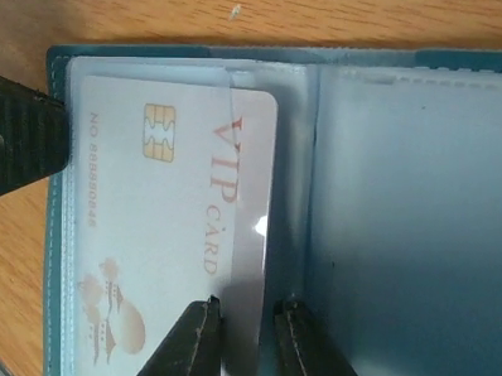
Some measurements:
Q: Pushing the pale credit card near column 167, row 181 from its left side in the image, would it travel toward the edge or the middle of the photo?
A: the middle
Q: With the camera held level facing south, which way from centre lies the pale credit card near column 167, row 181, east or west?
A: east
